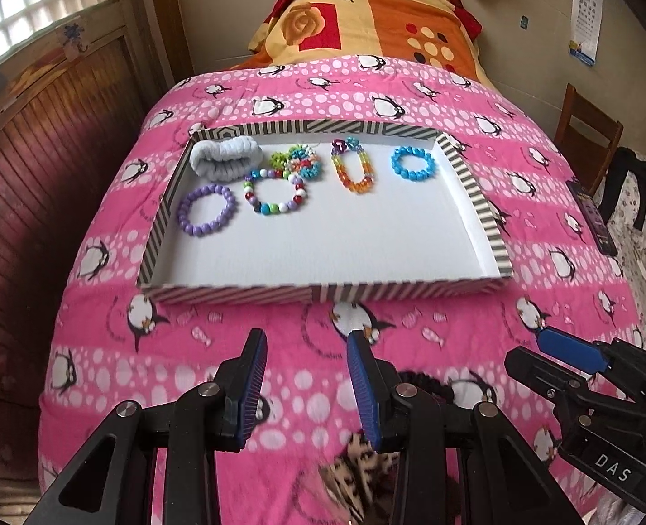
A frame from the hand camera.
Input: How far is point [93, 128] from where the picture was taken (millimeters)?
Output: 362
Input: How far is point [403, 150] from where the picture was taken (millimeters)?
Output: 334
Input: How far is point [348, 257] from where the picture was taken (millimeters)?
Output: 256
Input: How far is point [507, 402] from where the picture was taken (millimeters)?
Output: 185
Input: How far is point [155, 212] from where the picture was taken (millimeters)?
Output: 273
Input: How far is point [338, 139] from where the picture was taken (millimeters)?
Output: 323
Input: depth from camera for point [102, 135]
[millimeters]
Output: 400
